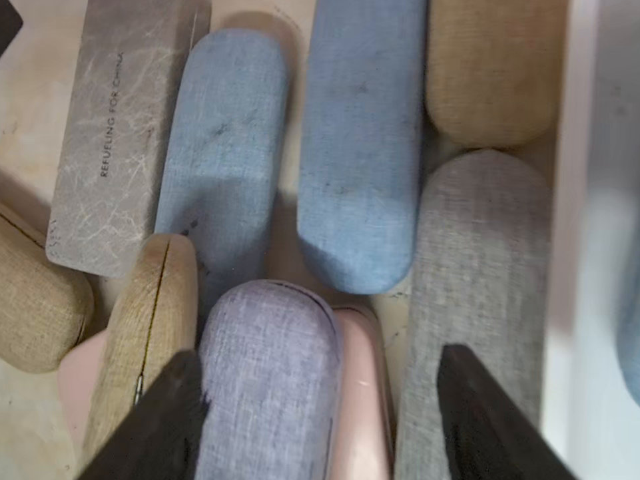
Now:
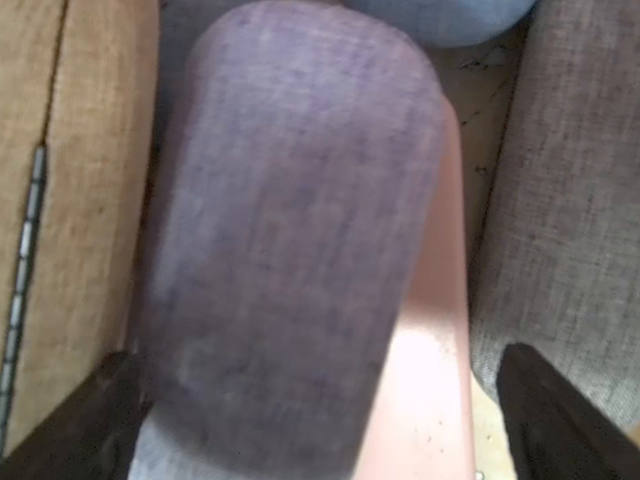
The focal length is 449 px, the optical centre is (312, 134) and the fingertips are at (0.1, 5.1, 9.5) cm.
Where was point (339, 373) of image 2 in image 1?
out of view
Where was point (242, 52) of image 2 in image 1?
[232, 316]
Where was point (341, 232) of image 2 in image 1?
[280, 415]
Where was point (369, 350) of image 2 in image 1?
out of view
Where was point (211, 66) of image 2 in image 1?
[217, 323]
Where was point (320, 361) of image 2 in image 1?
out of view
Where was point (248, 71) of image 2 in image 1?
[234, 327]
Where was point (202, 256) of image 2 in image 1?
[213, 431]
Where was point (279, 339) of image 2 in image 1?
out of view
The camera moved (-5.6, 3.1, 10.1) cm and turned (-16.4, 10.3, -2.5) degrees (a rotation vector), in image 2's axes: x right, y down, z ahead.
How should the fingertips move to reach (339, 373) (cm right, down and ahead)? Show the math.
Same point in image 1: out of view, so can't triangulate
Estimated depth ≈ 9.2 cm
Right of the camera ≈ 0.6 cm
Down from the camera ≈ 4.6 cm
From the fingertips = (right, down, depth) − fingertips = (0.6, 4.6, 9.2) − (0.1, 5.1, 9.5) = (0.5, -0.5, -0.3) cm
Would closing now pinch that exact spot? yes
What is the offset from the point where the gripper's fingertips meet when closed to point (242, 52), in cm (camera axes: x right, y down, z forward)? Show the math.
Same point in image 1: (232, 316)
Lens distortion: small, but non-square pixels can throw off triangulation
Estimated depth ≈ 9.3 cm
Right of the camera = (x − centre x) × depth ÷ focal length = (242 − 312) × 9.3 ÷ 449 = -1.4 cm
Down from the camera = (y − centre y) × depth ÷ focal length = (52 − 134) × 9.3 ÷ 449 = -1.7 cm
From the fingertips = (right, down, depth) − fingertips = (-1.4, -1.7, 9.3) − (0.1, 5.1, 9.5) = (-1.5, -6.8, -0.2) cm
Would closing now pinch that exact spot? no
